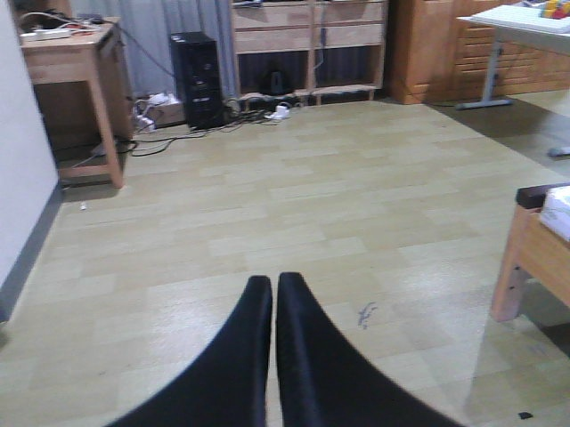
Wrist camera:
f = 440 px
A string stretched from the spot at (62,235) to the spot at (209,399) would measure 2.10 m.
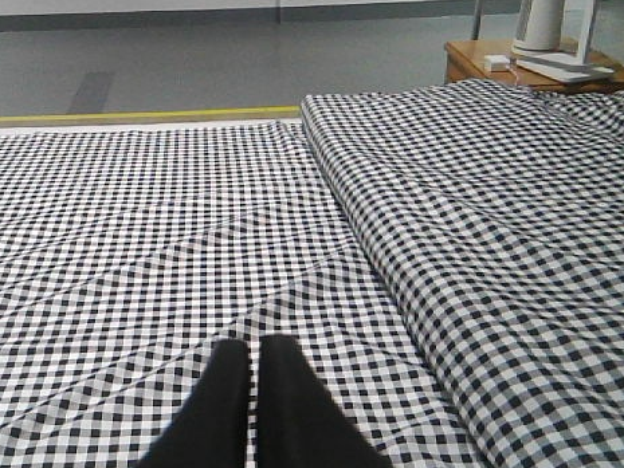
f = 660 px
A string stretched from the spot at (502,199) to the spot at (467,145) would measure 0.21 m.
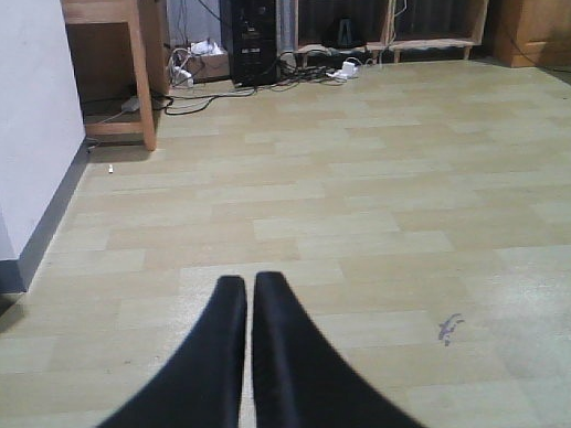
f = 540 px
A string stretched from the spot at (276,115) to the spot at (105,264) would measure 1.39 m.
